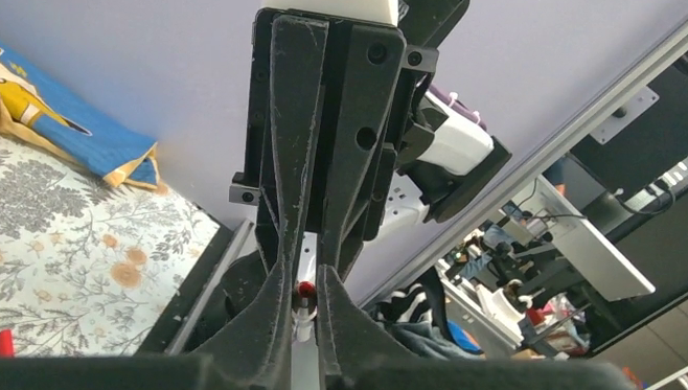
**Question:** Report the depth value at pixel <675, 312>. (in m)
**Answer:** 4.253

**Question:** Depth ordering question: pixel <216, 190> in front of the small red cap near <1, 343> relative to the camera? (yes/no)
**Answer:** No

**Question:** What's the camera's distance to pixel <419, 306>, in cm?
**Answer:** 86.2

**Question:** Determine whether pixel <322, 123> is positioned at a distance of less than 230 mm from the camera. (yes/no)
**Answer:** Yes

